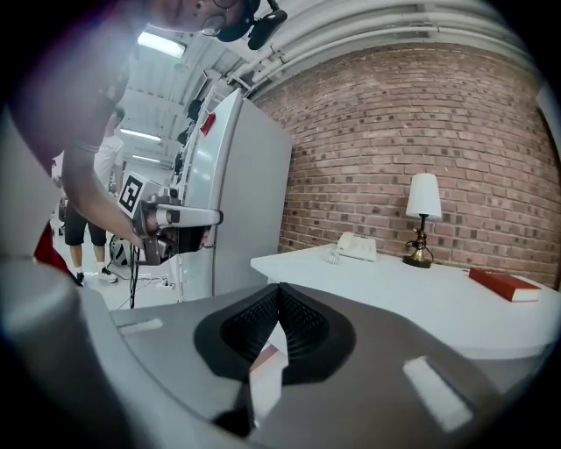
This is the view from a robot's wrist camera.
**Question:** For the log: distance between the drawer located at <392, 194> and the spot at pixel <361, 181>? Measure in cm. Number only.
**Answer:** no drawer in this image

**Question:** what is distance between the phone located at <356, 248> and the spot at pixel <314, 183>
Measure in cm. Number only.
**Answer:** 56.1

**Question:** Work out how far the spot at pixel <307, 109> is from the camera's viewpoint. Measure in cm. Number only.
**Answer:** 97.1

